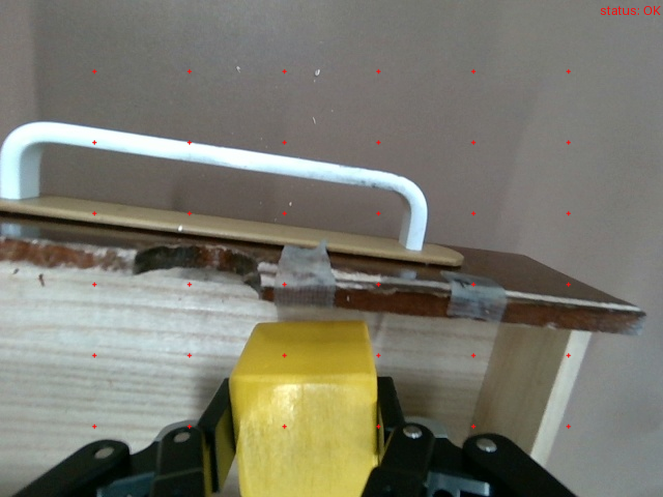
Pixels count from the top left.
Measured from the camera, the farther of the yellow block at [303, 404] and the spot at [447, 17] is the spot at [447, 17].
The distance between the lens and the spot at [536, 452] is 0.186 m.
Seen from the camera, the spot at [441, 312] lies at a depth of 0.136 m.
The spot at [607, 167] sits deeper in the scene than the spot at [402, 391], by 0.110 m.
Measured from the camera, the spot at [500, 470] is 0.096 m away.
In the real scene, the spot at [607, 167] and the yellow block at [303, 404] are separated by 0.329 m, point to point.
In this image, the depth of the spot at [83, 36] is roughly 0.262 m.
